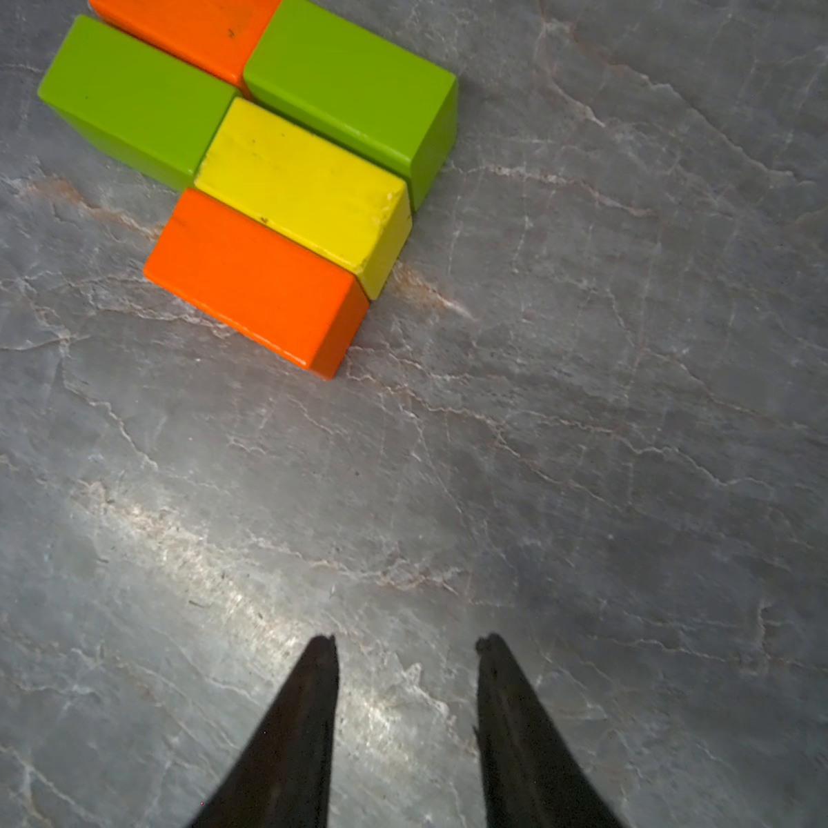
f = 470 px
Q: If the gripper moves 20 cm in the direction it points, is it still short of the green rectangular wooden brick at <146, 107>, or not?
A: no
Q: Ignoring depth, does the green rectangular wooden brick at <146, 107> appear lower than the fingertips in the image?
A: no
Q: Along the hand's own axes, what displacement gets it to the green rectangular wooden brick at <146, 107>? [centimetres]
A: left: 8.1, up: 10.0, forward: 10.6
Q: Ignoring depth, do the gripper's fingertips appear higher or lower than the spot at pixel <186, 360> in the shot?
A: lower
